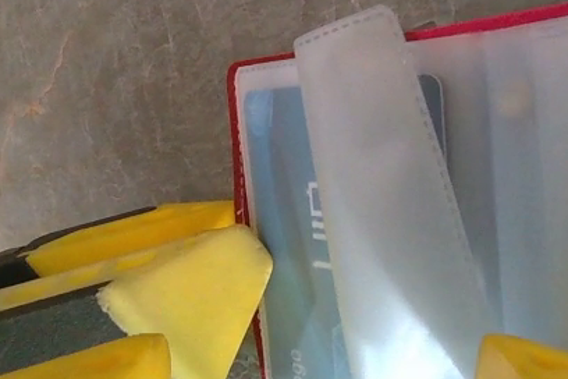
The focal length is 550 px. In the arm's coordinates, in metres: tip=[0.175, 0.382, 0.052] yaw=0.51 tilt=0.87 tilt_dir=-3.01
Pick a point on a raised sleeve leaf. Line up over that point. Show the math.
Raised sleeve leaf: pixel (387, 245)
Where the gripper would land: (372, 337)
Offset right in the image ≈ 0.001 m
Offset up in the image ≈ 0.018 m
Image right, in the arm's axes = (cos(yaw), sin(yaw)) = (cos(0.51), sin(0.51)) = (0.873, 0.488)
Image up, in the arm's axes = (-sin(yaw), cos(yaw)) = (-0.488, 0.873)
Move = offset right × image right + offset up × image up = 0.001 × (0.873, 0.488) + 0.018 × (-0.488, 0.873) = (-0.008, 0.016) m
Target = tip + move = (0.175, 0.382) + (-0.008, 0.016) = (0.167, 0.398) m
Length of the move = √((-0.008)² + 0.016²) = 0.018 m
Lined up before moving (within 0.02 m)? 0.018 < 0.02, so yes
